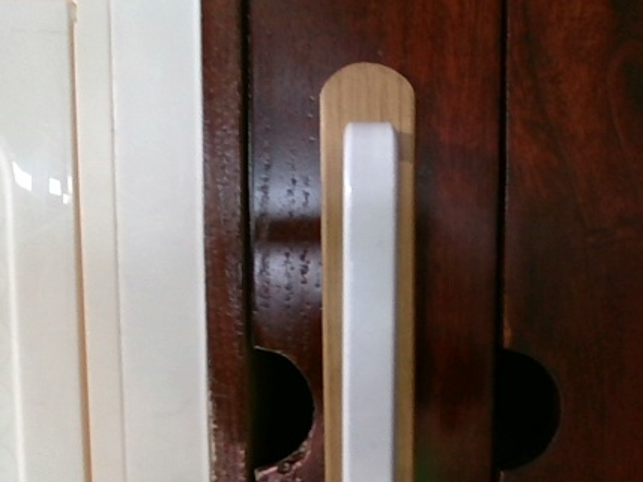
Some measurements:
<question>Judging from the image, how far is the surface at (522, 138) from the surface at (59, 451)?</question>
<answer>18.1 cm</answer>
<question>How far is the surface at (184, 117) away from the surface at (53, 197)?</question>
<answer>4.9 cm</answer>
<question>Along the viewing direction, how far away is the surface at (547, 256)?</question>
<answer>17.8 cm</answer>
<question>What's the depth to the surface at (62, 389)?</question>
<answer>19.6 cm</answer>
<question>The surface at (59, 451) — depth?</question>
<answer>19.7 cm</answer>
<question>What's the range from the camera to the surface at (53, 197)?</question>
<answer>19.4 cm</answer>
<question>Can you tell how far the surface at (522, 138) is from the camera?</question>
<answer>17.8 cm</answer>
<question>what is distance of the surface at (338, 413) to the camera</question>
<answer>18.2 cm</answer>
